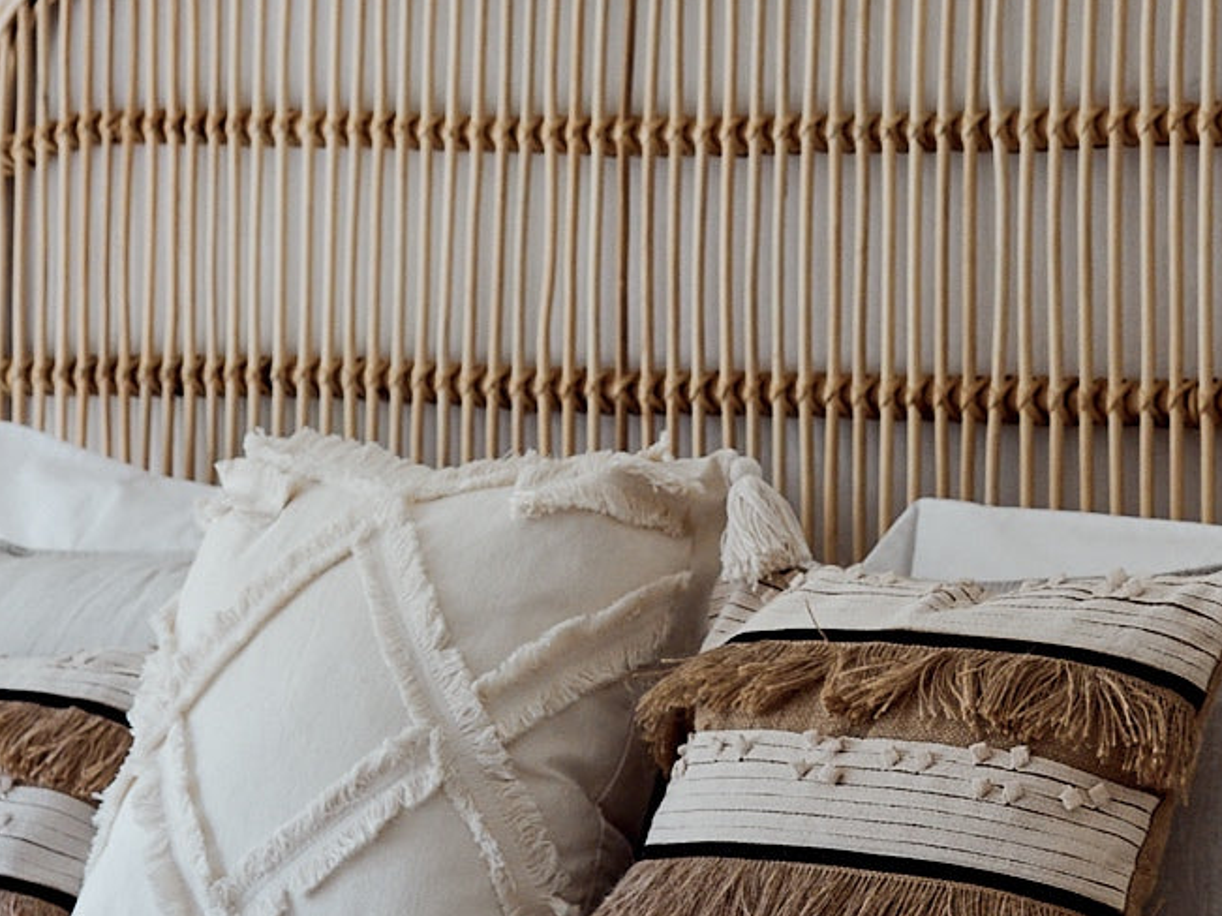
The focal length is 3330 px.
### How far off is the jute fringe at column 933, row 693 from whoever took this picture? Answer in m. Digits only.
2.50

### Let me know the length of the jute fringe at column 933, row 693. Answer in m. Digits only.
0.40

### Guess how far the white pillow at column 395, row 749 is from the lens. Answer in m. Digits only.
2.66

